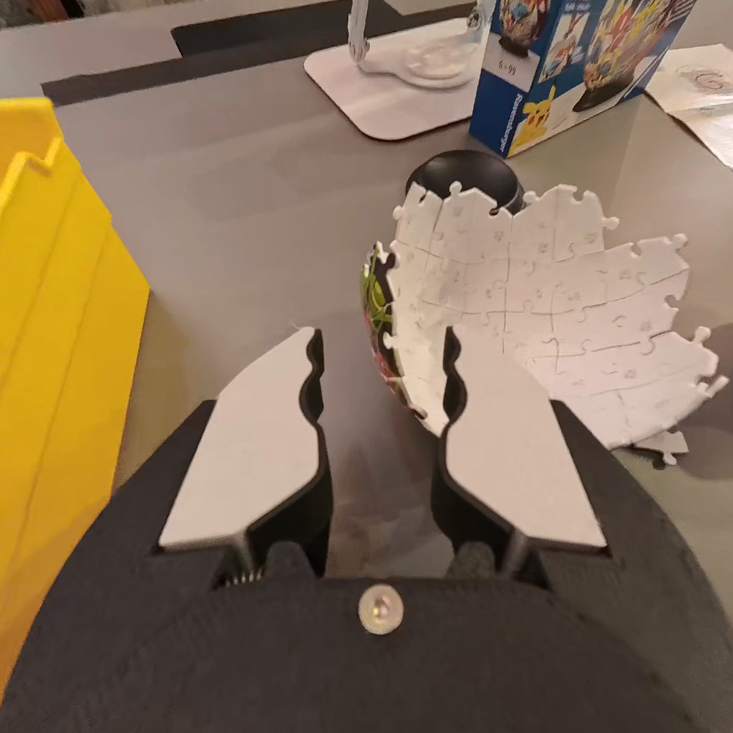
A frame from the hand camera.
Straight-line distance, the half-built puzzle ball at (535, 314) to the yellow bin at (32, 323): 8.4 inches.
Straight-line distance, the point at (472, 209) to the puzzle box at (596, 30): 7.8 inches.
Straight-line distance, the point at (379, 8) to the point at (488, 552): 23.5 inches.
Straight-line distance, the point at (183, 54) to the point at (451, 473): 19.9 inches.
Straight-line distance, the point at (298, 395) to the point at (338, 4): 22.2 inches.
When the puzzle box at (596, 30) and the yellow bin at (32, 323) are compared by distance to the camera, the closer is the yellow bin.
